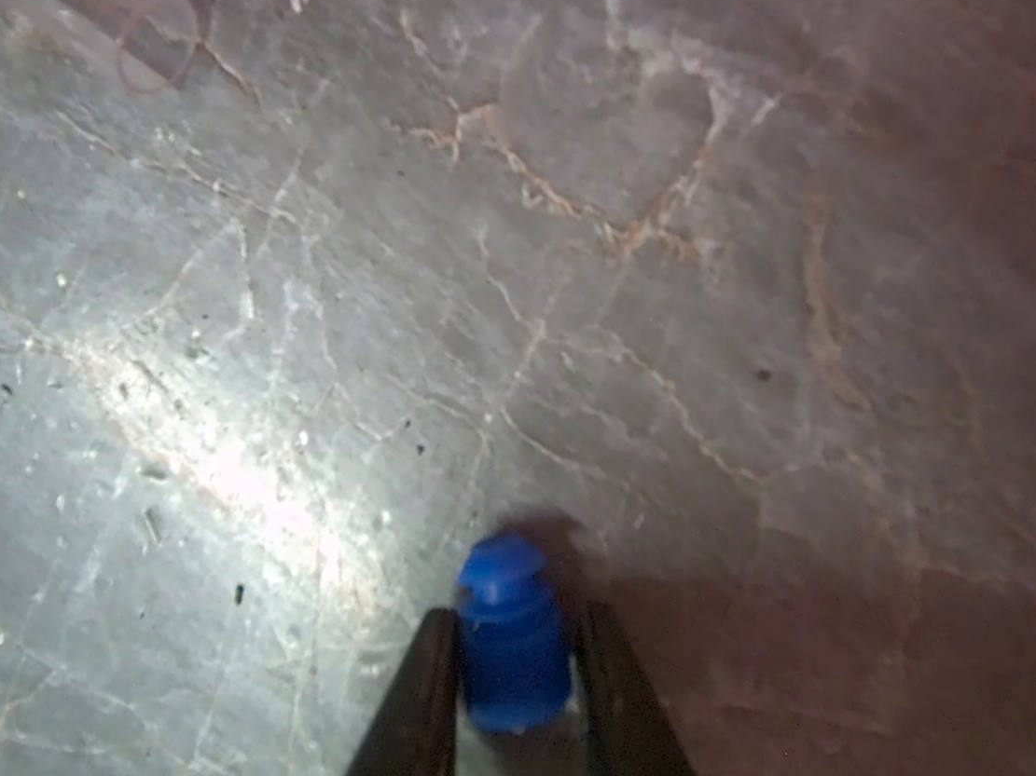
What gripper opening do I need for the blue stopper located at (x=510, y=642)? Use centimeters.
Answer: The width across the blue stopper located at (x=510, y=642) works out to 1.5 cm.
